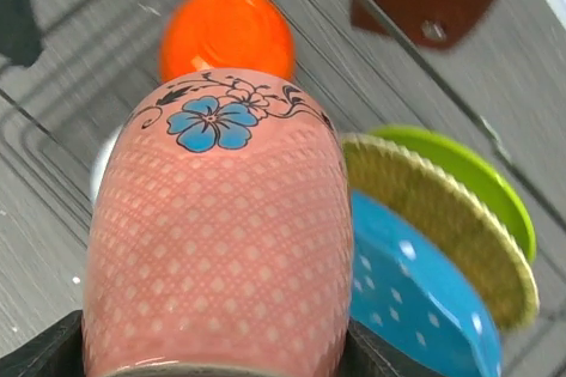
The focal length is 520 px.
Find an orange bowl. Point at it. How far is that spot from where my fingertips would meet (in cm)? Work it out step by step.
Where the fingertips would meet: pixel (216, 323), depth ~ 14.9 cm
Orange bowl: pixel (229, 30), depth ~ 36.9 cm
Forward = object depth - fingertip depth = 36.9 - 14.9 = 22.0 cm
Right of the fingertips ~ 0.5 cm
Down from the fingertips ~ -18.5 cm
Straight-line distance = sqrt(forward**2 + right**2 + down**2) = sqrt(22.0**2 + 0.5**2 + (-18.5)**2) = 28.7 cm
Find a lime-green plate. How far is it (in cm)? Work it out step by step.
Position in the image: (430, 144)
Opposite edges: (403, 126), (534, 232)
Size in the image = sqrt((534 - 403)**2 + (232 - 126)**2) = 169 px
Physical size ~ 10.7 cm
Depth = focal length * physical size / size in the image = 520 * 10.7 / 169 = 32.9 cm
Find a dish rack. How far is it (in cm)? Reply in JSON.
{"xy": [49, 108], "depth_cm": 43.0}
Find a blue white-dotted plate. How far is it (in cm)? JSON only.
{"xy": [415, 302], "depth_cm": 26.3}
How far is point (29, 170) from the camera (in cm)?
42.5
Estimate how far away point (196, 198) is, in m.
0.120
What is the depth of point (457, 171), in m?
0.332
